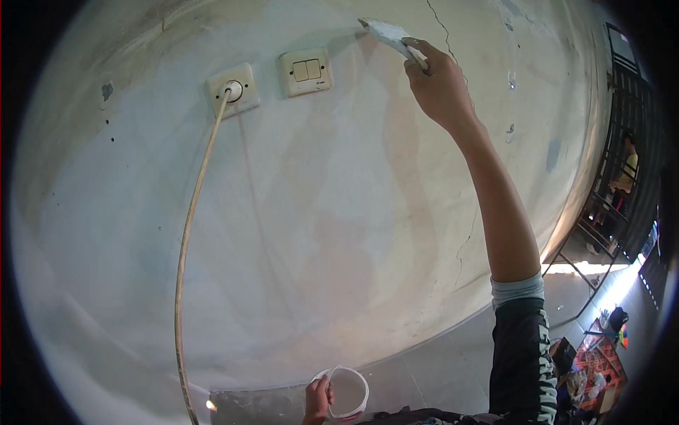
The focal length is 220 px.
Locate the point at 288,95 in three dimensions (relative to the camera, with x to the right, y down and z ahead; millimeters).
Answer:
(-89, -197, 314)

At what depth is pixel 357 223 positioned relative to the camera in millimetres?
503

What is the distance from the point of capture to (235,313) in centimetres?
58.5

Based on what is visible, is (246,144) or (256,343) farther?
(256,343)

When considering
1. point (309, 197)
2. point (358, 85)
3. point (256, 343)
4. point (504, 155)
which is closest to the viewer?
point (358, 85)

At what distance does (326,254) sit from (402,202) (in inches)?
8.82

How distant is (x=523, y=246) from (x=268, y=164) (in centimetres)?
42.4

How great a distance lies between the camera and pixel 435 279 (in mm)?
768

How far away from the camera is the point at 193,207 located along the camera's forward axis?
0.571ft

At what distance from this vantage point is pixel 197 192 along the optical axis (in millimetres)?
182

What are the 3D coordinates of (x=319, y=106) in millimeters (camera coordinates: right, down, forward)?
(-41, -187, 343)

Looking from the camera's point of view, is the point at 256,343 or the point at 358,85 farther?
the point at 256,343

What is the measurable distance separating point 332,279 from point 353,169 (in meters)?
0.314

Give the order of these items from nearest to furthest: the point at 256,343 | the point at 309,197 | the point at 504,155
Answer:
the point at 309,197, the point at 504,155, the point at 256,343

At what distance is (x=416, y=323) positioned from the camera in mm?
988

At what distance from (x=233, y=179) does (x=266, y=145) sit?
0.298 feet

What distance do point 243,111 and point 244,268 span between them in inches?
14.47

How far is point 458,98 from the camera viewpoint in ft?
0.624

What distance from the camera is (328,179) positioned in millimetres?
428

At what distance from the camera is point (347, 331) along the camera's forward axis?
30.47 inches

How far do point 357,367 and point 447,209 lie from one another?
3.767 feet

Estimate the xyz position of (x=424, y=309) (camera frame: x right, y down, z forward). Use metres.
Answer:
(0.386, 0.446, 0.905)

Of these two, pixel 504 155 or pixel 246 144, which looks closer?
pixel 246 144
